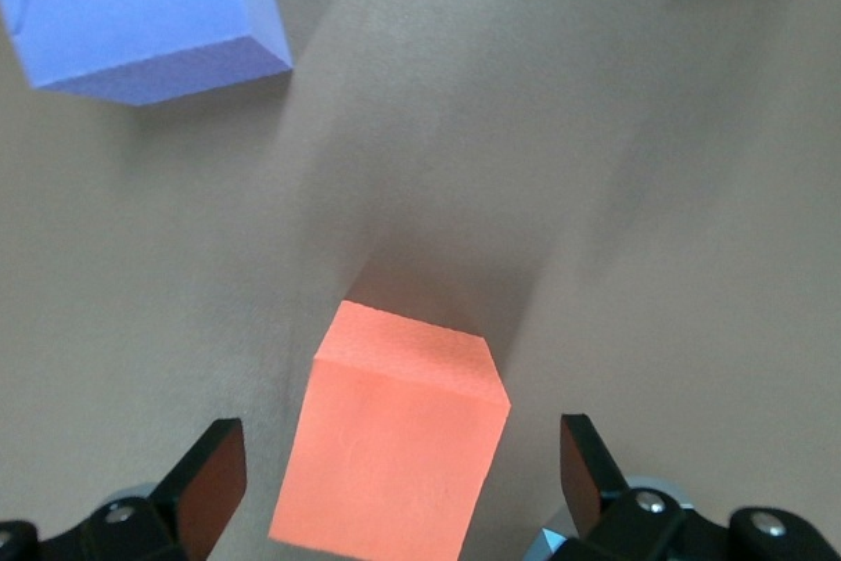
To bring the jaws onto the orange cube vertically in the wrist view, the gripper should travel 0.007 m down.
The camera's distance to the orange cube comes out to 0.163 m.
